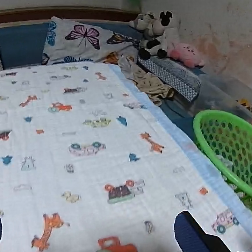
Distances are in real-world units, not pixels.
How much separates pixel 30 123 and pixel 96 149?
0.424 ft

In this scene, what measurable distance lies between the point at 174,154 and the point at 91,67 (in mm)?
403

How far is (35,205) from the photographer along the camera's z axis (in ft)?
0.71

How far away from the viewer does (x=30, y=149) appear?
0.946ft

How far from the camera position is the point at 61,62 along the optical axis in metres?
1.17

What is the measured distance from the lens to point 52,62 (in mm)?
1164

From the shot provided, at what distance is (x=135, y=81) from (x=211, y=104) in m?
0.46

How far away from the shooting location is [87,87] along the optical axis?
1.625 feet

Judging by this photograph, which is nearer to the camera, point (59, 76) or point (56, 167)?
point (56, 167)

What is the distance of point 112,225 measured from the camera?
21.6cm

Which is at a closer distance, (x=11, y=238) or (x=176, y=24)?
(x=11, y=238)

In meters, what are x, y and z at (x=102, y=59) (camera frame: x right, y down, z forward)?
(-0.129, -0.401, 1.251)

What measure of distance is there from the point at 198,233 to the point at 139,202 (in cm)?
17.0

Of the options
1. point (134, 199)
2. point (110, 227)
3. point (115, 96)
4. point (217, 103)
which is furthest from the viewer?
point (217, 103)

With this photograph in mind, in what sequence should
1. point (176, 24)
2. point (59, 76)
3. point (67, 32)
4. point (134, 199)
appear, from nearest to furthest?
point (134, 199) < point (59, 76) < point (67, 32) < point (176, 24)

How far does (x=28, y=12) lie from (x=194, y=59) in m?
1.17

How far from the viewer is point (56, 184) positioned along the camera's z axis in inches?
9.73

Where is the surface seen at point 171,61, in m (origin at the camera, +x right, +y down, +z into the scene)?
(0.288, -0.402, 1.281)

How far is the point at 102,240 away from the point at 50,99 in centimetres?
31.4

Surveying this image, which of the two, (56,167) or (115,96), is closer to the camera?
(56,167)

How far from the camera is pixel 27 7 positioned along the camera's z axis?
157.3cm

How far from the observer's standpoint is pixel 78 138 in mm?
330

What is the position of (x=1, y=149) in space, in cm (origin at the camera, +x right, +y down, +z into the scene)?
(-18.2, 3.1, 27.8)
